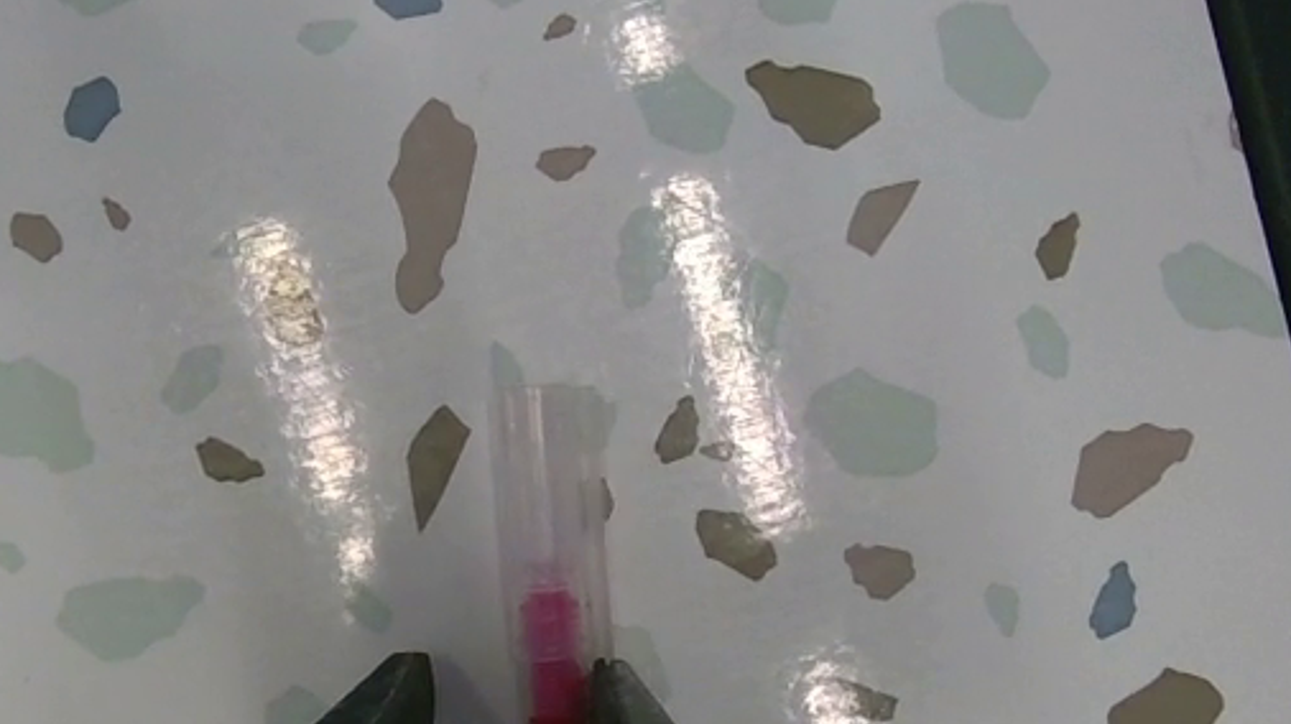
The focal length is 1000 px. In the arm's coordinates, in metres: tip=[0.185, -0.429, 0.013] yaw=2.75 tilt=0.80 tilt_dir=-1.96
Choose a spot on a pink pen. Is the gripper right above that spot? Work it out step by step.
Pink pen: at (554, 658)
Going straight down, the gripper lands at: (511, 672)
Offset right in the picture ≈ 0.006 m
Offset up in the picture ≈ 0.003 m
Picture right, in the arm's axes = (cos(yaw), sin(yaw)) = (cos(2.75), sin(2.75)) = (-0.924, 0.382)
Picture up, in the arm's axes = (-sin(yaw), cos(yaw)) = (-0.382, -0.924)
Move = offset right × picture right + offset up × picture up = 0.006 × (-0.924, 0.382) + 0.003 × (-0.382, -0.924) = (-0.007, 0.000) m
Goal = tip + move = (0.185, -0.429) + (-0.007, 0.000) = (0.178, -0.429) m
Distance to move = √((-0.007)² + 0.000²) = 0.007 m
Lined up (within 0.02 m)? 0.007 < 0.02, so yes
